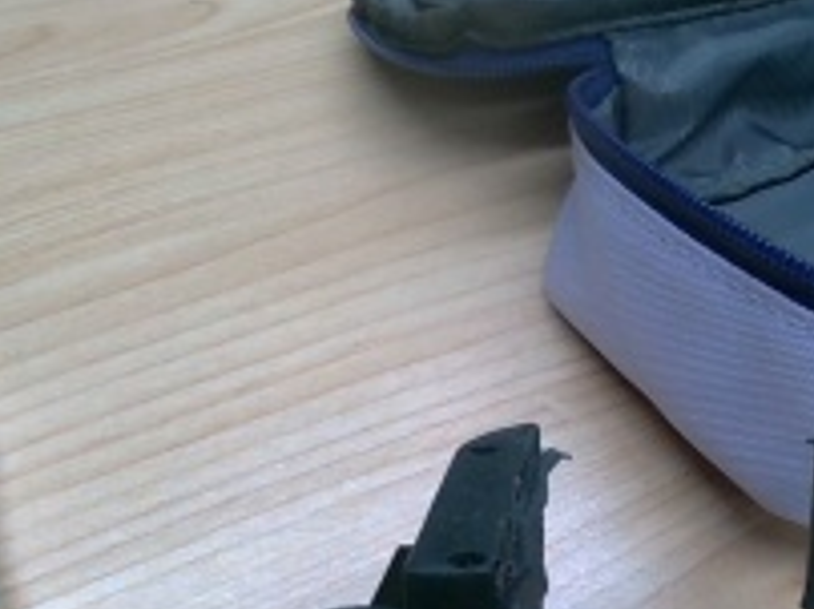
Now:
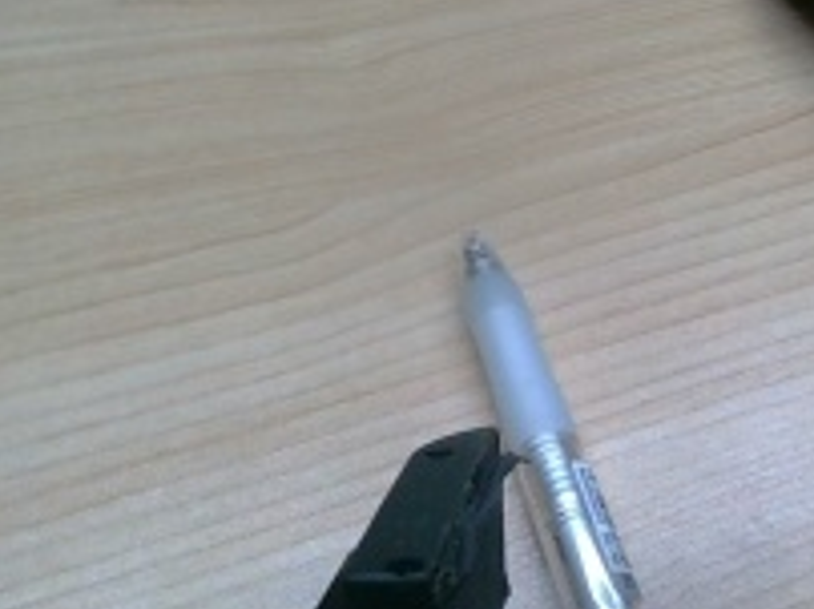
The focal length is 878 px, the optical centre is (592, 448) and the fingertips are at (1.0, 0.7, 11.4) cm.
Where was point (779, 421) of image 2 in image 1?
[269, 552]
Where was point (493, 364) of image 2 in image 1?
out of view
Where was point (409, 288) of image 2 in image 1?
out of view
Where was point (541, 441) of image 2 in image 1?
out of view
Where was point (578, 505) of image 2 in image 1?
out of view
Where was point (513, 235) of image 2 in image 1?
out of view
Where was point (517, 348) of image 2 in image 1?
out of view
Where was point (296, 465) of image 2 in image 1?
out of view
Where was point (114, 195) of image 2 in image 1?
out of view
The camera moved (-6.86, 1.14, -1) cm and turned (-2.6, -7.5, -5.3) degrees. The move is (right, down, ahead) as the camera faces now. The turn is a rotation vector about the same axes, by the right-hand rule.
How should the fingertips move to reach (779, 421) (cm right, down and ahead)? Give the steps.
Match in image 1: (269, 552)
Lens distortion: small
Corrected for the turn = (269, 552) rotated by (2.6, 7.5, 5.3) degrees = (389, 485)
Disparity in x = 389 - 779 = -390 px
Pixels from centre = 389 - 592 = -203 px
Depth = (focal length * move right - pixels from centre * move ahead) / disparity = (878 * (-6.86) - (-203) * (-1)) / (-390) = (-6023.08 - 203) / (-390) = -6226.08 / (-390) = 16.0 cm
Right of the camera = (x - centre x) * depth / focal length = (779 - 592) * 16.0 / 878 = 3.4 cm
Down from the camera = (y - centre y) * depth / focal length = (421 - 448) * 16.0 / 878 = -0.5 cm
From the fingertips = (right, down, depth) - fingertips = (3.4, -0.5, 16.0) - (1.0, 0.7, 11.4) = (2.4, -1.2, 4.6) cm
Would closing now pinch that exact spot? no
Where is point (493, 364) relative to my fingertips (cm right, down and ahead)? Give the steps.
Match in image 1: out of view, so can't triangulate
Estimated depth ~ 15.4 cm
Right of the camera = (x - centre x) * depth / focal length = (493 - 592) * 15.4 / 878 = -1.7 cm
Down from the camera = (y - centre y) * depth / focal length = (364 - 448) * 15.4 / 878 = -1.5 cm
From the fingertips = (right, down, depth) - fingertips = (-1.7, -1.5, 15.4) - (1.0, 0.7, 11.4) = (-2.7, -2.2, 4.0) cm
Would closing now pinch that exact spot? no
